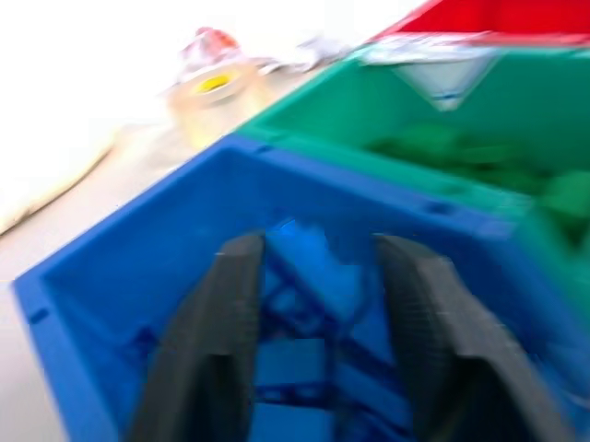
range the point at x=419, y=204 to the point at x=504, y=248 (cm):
3
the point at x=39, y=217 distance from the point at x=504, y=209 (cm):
42
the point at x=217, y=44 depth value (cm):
50
